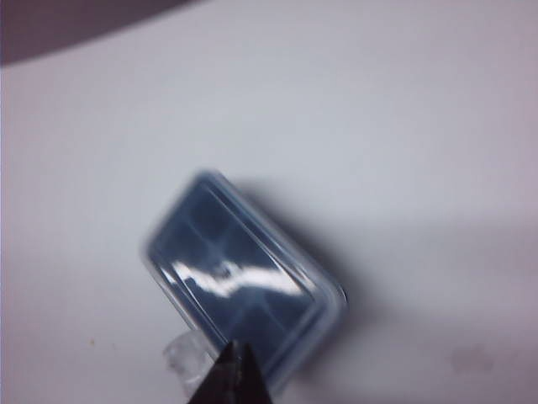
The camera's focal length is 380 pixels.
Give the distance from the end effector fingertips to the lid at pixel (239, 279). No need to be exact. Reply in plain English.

Around 10 centimetres, I'd say.

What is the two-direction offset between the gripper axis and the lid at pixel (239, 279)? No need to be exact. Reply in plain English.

You'd move 1 centimetre left and 5 centimetres down.

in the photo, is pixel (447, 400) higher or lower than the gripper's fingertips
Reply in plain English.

Pixel (447, 400) is lower in the photo.

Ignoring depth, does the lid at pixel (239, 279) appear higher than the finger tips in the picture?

Yes.

